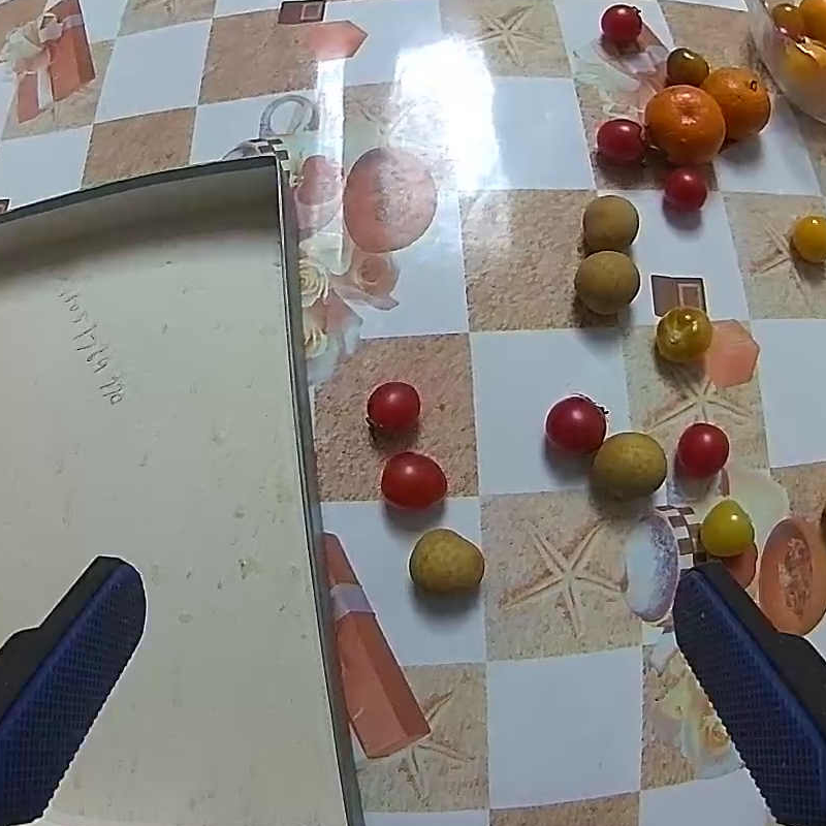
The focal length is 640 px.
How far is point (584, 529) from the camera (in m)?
0.237
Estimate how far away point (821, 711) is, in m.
0.060
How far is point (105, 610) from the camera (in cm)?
9.2
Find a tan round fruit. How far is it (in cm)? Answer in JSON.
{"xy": [608, 283], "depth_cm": 23.7}
